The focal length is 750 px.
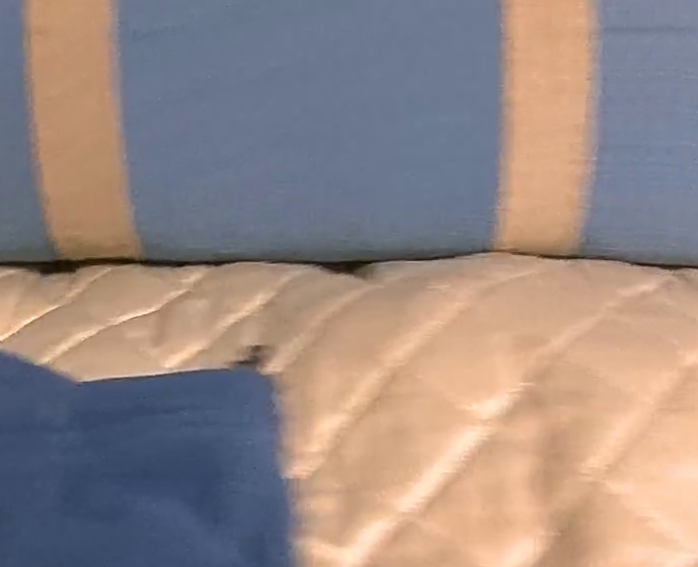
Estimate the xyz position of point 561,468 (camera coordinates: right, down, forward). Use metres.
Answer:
(0.073, 0.061, 0.245)

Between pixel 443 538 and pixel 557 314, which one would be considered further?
pixel 557 314

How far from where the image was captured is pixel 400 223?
0.355 meters

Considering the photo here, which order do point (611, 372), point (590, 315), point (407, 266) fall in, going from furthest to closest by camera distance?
point (407, 266) > point (590, 315) > point (611, 372)

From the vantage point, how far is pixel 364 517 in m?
0.242

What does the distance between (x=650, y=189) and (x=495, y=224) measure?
8.0 cm

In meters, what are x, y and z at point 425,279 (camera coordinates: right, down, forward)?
(0.034, -0.002, 0.331)

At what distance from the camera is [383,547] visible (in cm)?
23.2

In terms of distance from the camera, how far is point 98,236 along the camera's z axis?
35.8cm

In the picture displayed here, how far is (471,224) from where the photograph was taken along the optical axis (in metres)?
0.355

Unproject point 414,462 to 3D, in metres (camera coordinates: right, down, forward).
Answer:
(0.023, 0.061, 0.257)

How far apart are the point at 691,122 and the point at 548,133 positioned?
74mm

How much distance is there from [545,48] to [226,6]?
0.462ft

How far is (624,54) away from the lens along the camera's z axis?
323 mm

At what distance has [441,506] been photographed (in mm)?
242

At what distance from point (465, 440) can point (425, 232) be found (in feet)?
0.412

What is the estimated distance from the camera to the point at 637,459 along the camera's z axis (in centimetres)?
24.7

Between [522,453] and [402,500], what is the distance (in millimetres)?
45

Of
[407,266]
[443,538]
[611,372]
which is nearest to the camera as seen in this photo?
[443,538]

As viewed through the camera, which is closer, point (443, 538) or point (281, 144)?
point (443, 538)

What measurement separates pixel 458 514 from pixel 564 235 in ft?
0.557

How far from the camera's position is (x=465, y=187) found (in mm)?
348
